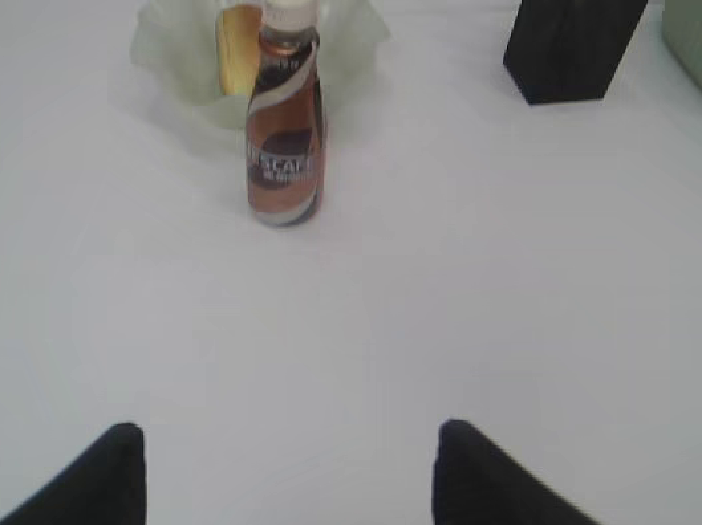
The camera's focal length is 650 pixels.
Q1. What's the straight-line gap from fingertip to the coffee bottle seen at [284, 145]?
[1] 120.6 cm
[2] 33.1 cm
[3] 63.2 cm
A1. 2

